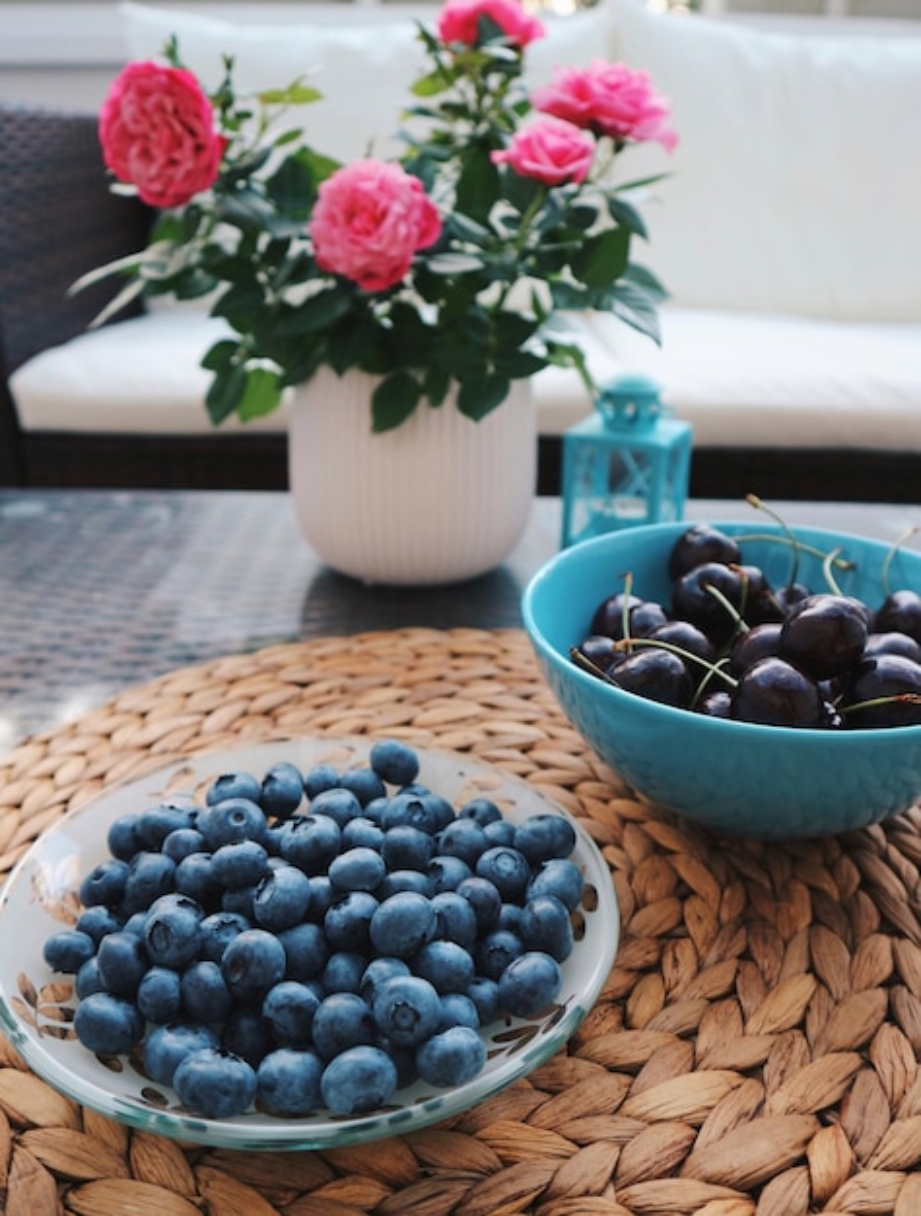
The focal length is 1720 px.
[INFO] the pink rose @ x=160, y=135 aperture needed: 2 inches
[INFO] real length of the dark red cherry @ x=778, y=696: 1 inch
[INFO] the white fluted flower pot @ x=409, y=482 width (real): 4 inches
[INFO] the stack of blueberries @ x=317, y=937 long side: 6 inches
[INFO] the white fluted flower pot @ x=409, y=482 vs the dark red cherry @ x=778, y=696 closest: the dark red cherry
